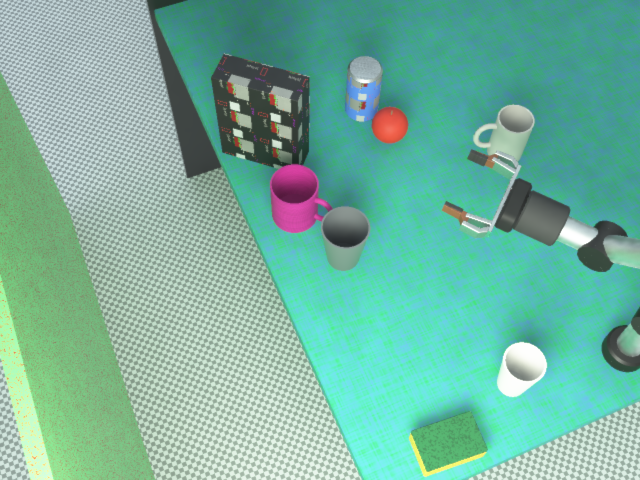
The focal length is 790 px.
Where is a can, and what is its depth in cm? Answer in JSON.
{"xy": [363, 88], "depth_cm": 147.1}
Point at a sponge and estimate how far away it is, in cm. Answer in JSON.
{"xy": [447, 443], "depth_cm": 121.0}
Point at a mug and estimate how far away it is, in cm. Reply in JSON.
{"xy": [504, 137], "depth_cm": 145.0}
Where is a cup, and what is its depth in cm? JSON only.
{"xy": [521, 367], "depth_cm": 128.5}
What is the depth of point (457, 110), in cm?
158.0
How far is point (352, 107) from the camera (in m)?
1.529
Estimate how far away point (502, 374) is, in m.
1.239
